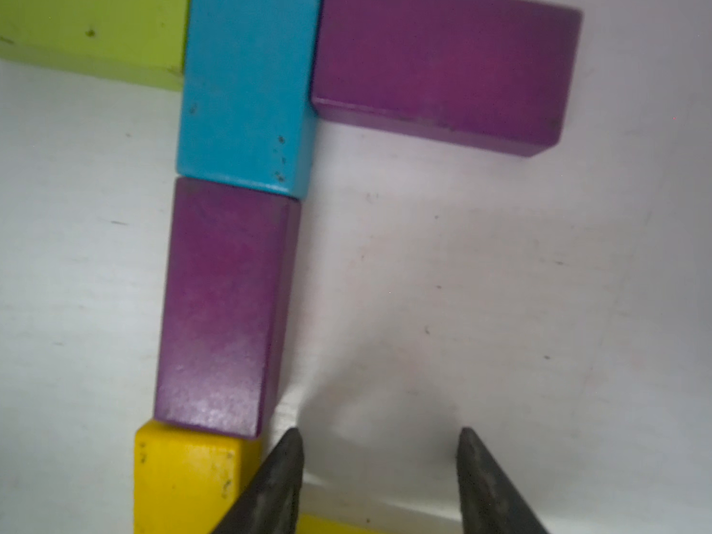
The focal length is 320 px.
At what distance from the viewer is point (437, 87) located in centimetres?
7.3

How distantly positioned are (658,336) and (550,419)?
0.038 meters

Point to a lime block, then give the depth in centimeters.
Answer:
(61,16), 7.8 centimeters

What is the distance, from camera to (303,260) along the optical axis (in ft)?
0.311

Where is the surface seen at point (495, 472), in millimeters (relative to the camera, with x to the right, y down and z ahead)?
(33, 45, 74)

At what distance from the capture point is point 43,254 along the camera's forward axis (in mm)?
100

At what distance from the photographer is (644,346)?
9.0 centimetres

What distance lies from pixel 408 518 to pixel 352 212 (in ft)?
0.294

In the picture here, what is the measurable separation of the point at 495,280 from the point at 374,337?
0.038 metres

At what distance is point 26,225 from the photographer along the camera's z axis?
3.91 inches

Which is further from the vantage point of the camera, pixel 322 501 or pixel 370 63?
pixel 322 501

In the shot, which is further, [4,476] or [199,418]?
[4,476]

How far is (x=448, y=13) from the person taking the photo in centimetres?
7.2

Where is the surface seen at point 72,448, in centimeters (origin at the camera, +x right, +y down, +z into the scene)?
(-8.8, 5.3, 10.6)

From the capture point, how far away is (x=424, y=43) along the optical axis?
73mm

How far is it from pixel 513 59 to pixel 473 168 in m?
0.025

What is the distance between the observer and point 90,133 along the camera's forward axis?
0.312 feet
